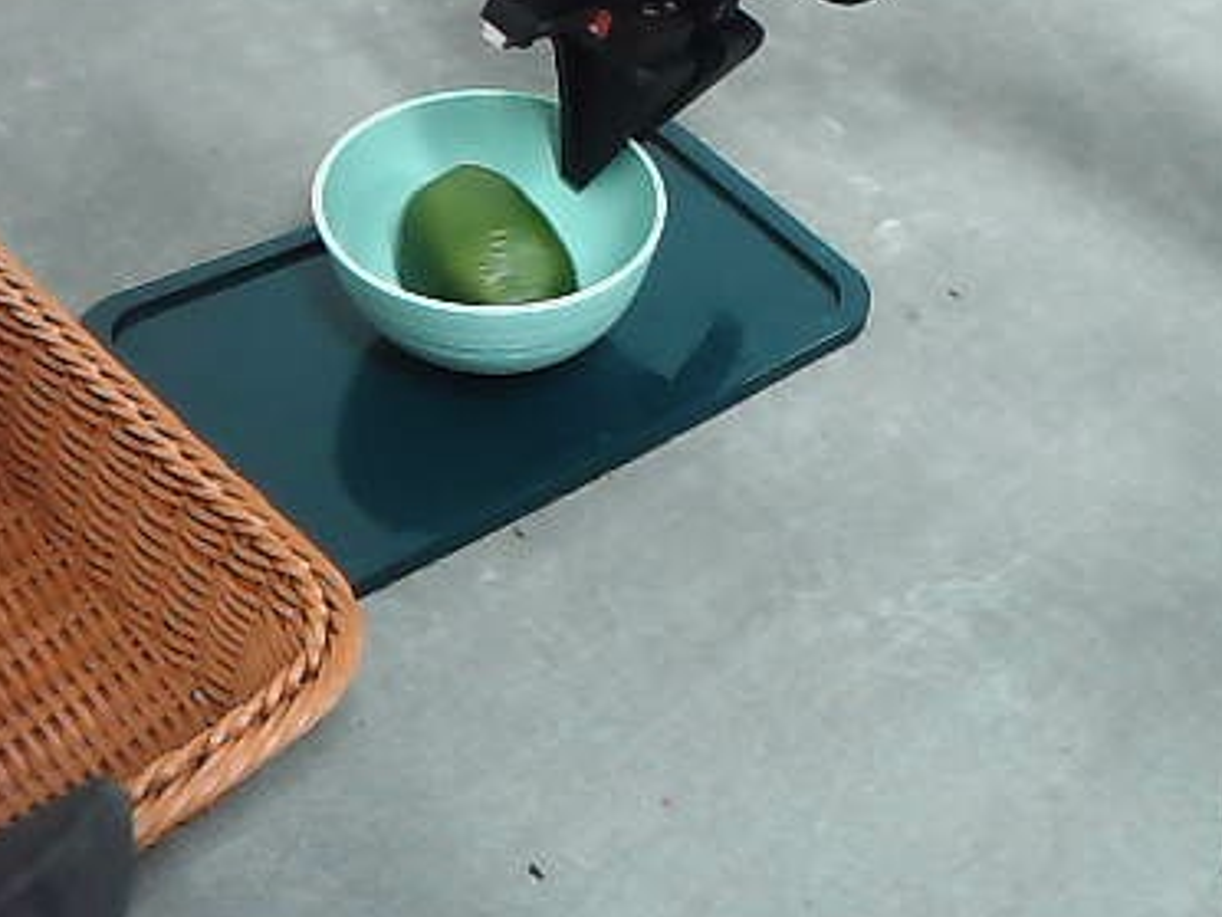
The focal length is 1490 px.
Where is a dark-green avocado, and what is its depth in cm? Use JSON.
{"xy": [477, 241], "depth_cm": 52.9}
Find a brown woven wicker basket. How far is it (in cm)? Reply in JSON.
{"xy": [133, 626], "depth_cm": 44.7}
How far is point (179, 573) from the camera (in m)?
0.430
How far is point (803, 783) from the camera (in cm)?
44.4
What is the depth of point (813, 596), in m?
0.493
